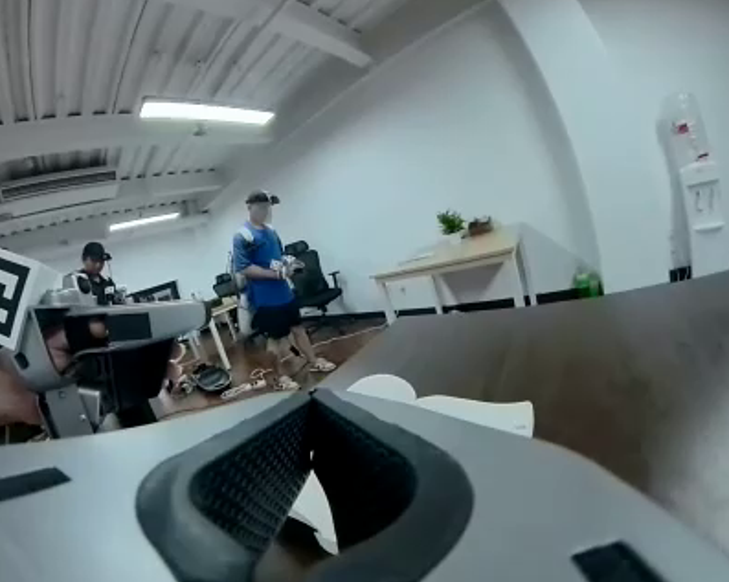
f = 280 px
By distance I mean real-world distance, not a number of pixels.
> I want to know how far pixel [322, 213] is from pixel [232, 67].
It comes to 77.9 in.
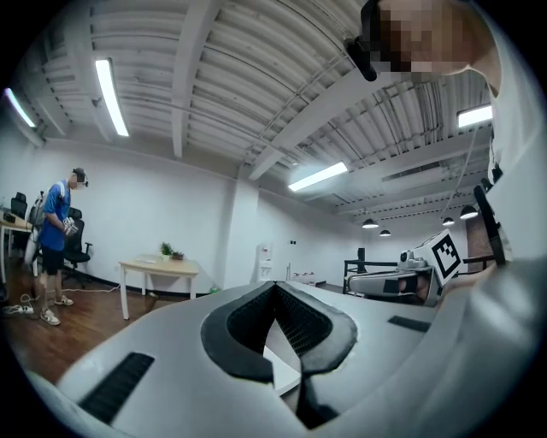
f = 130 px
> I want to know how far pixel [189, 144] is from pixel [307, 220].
It comes to 146.1 in.
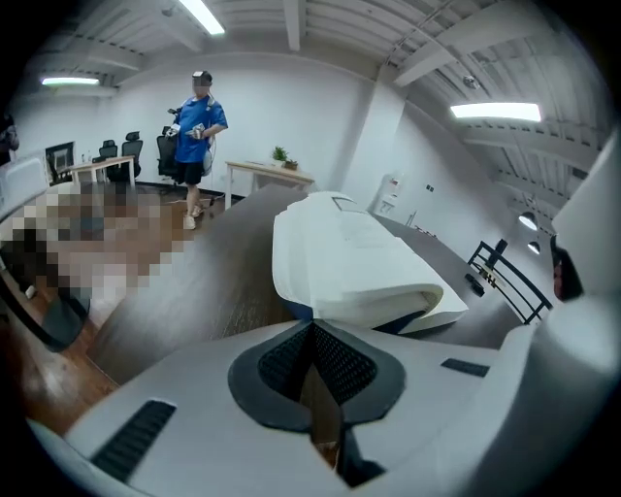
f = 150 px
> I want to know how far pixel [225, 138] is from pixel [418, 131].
It comes to 132.1 in.
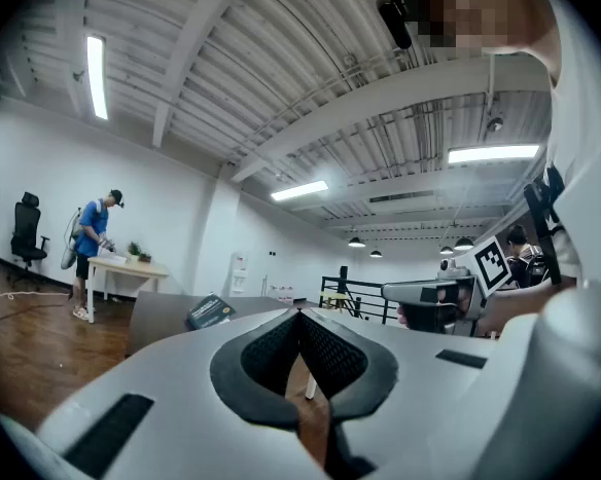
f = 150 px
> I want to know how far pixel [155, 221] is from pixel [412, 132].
It comes to 164.6 in.
